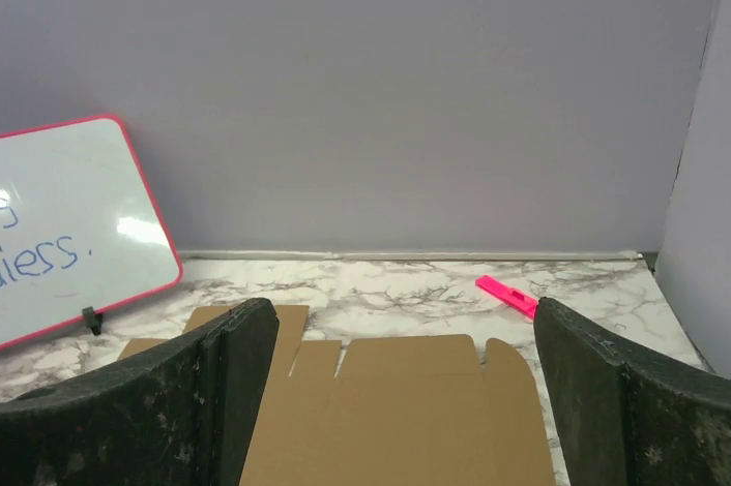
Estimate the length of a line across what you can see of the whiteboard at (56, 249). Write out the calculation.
Actual span ≈ 28.7 cm
Opposite edges: (15, 133), (80, 313)
Apparent span = √((80 - 15)² + (313 - 133)²) = 191 px
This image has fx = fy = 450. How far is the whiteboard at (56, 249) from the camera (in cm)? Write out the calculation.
Distance = focal length × actual span / apparent span = 450 × 28.7 / 191 = 67.6 cm
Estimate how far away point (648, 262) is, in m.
0.759
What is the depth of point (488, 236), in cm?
76.8
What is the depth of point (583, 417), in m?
0.104
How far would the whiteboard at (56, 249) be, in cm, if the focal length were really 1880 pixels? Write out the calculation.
Distance = focal length × actual span / apparent span = 1880 × 28.7 / 191 = 282.5 cm
